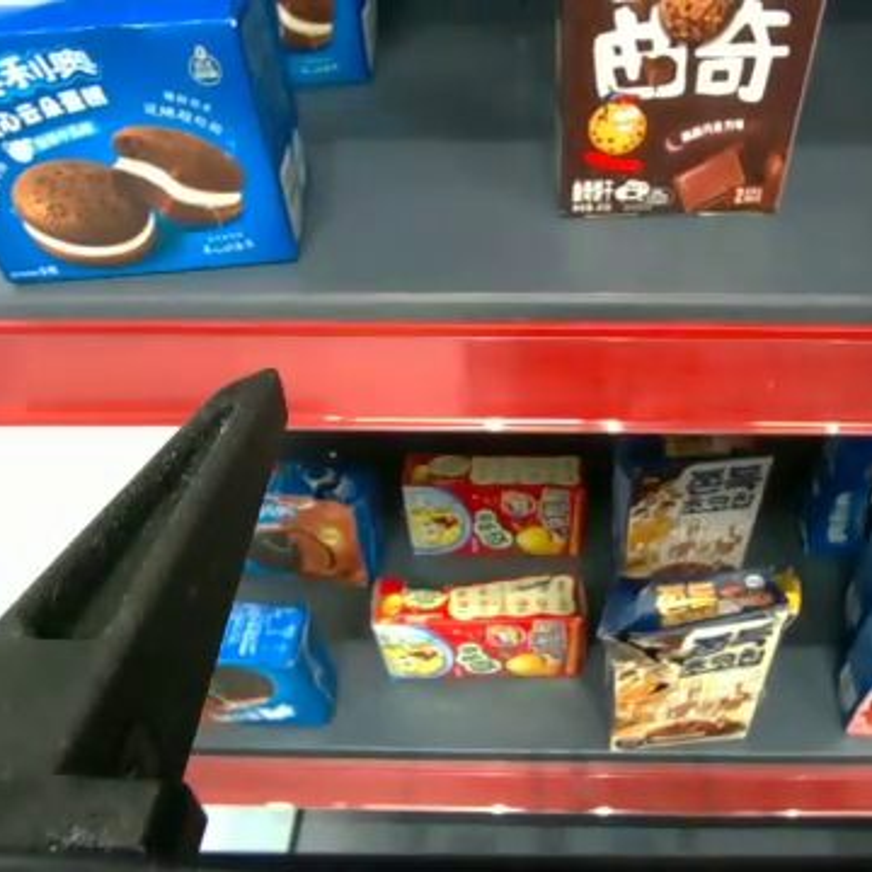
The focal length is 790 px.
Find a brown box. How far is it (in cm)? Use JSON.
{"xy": [689, 110], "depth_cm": 29.8}
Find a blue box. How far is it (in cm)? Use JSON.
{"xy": [95, 134], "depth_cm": 26.5}
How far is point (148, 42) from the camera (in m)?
0.246
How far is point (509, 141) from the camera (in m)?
0.375
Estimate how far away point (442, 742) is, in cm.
59.9
